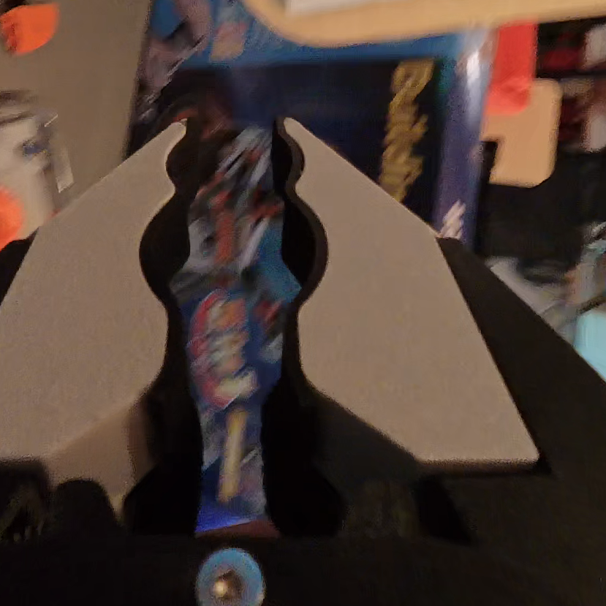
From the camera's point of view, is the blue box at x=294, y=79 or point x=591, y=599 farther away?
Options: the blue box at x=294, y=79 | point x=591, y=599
the blue box at x=294, y=79
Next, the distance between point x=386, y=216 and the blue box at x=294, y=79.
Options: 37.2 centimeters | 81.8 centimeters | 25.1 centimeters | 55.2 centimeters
25.1 centimeters
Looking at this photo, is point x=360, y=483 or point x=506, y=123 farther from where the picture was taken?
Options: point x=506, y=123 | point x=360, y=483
point x=506, y=123
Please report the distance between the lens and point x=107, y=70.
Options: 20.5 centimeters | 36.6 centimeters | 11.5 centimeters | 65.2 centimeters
36.6 centimeters
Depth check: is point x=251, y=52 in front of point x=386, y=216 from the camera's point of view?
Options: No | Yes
No
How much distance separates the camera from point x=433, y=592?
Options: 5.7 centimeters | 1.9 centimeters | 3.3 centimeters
5.7 centimeters
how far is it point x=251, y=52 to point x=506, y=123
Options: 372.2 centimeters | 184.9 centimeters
184.9 centimeters
